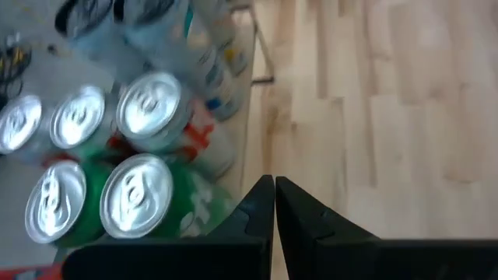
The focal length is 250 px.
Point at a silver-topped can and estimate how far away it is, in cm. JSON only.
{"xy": [85, 134], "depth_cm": 19.6}
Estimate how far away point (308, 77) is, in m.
0.47
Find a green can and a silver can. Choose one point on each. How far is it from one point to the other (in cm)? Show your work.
Green can: at (63, 224), depth ≈ 16.7 cm
Silver can: at (168, 125), depth ≈ 18.1 cm
Difference across the image ≈ 9.4 cm
Depth difference = 18.1 - 16.7 = 1.4 cm
Straight-line distance = √(difference across the image² + depth difference²) = √(9.4² + 1.4²) = 9.5 cm
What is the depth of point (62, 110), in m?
0.21
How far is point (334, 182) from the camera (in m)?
0.39
